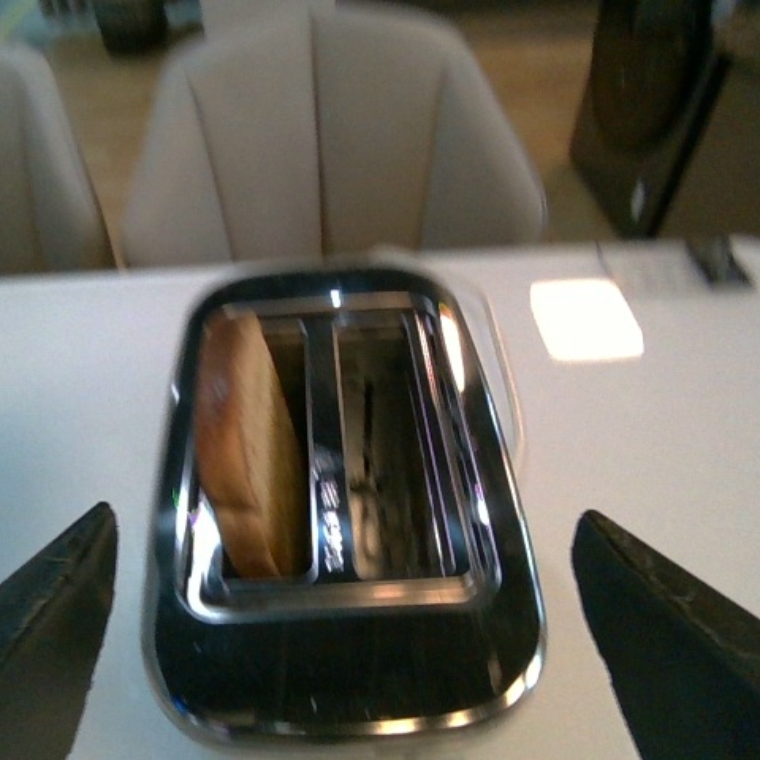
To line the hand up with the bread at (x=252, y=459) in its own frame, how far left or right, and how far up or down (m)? To center the bread at (x=252, y=459) on the tool axis, the gripper moves 0.024 m left and 0.073 m down.
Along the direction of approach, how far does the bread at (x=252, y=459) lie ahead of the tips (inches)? Roughly 4.6 in ahead of the tips.
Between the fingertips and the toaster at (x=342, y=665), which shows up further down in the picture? In the picture, the toaster at (x=342, y=665) appears further down.
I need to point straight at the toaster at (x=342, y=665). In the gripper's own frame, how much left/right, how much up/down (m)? Move the gripper 0.009 m right and 0.118 m down.
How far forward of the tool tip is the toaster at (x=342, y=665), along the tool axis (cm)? The toaster at (x=342, y=665) is 6.1 cm ahead.
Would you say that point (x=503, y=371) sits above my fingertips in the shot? Yes.
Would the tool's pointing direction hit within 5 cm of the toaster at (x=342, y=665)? No
